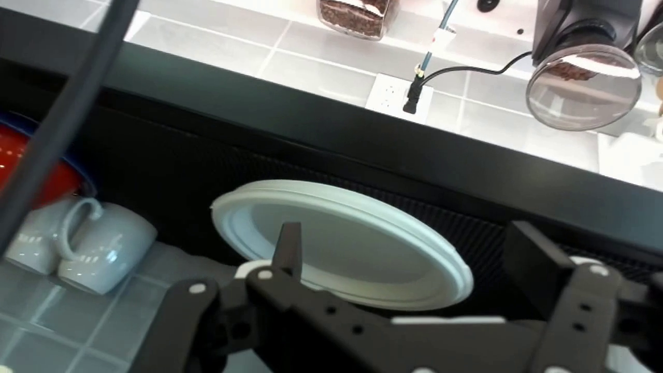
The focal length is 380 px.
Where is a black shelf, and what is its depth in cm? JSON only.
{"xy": [259, 103], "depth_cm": 27.2}
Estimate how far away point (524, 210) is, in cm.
24.1
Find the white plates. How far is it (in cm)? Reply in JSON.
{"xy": [342, 246], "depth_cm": 32.4}
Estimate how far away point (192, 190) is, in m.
0.367
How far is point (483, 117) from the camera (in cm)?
73.6
